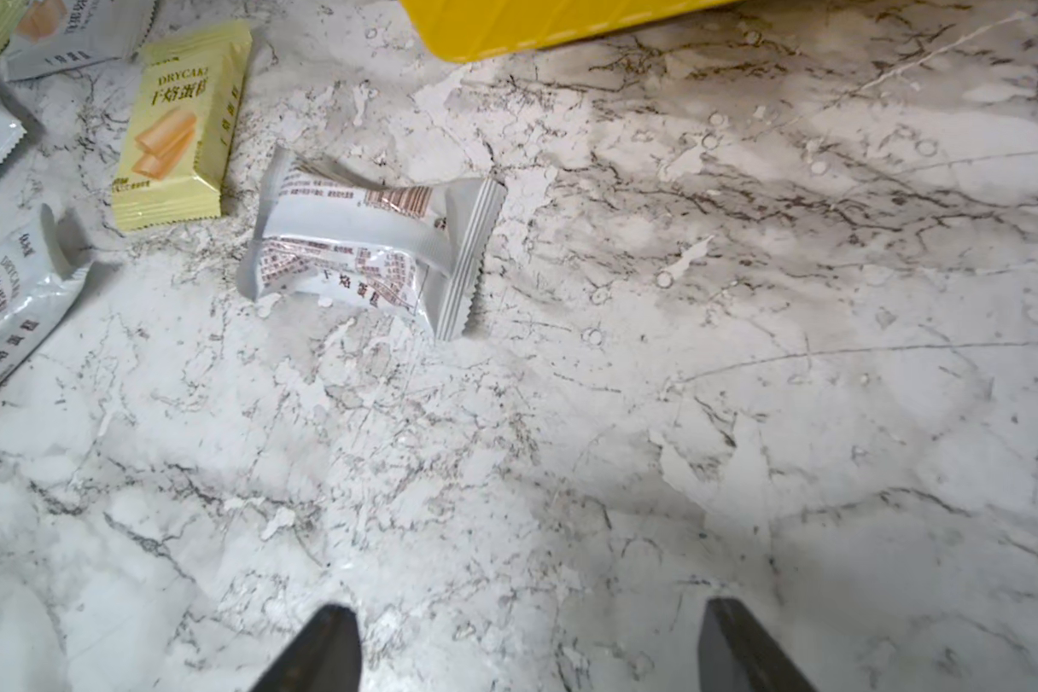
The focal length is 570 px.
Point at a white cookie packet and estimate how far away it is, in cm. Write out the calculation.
Position in the image: (84, 24)
Opposite edges: (13, 34), (156, 3)
Apparent size = √((156 - 13)² + (34 - 3)²) = 146 px
Actual size ≈ 7.8 cm
Distance from the camera = focal length × actual size / apparent size = 570 × 7.8 / 146 = 30.5 cm
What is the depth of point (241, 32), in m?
0.26
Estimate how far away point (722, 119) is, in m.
0.19
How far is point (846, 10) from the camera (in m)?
0.19
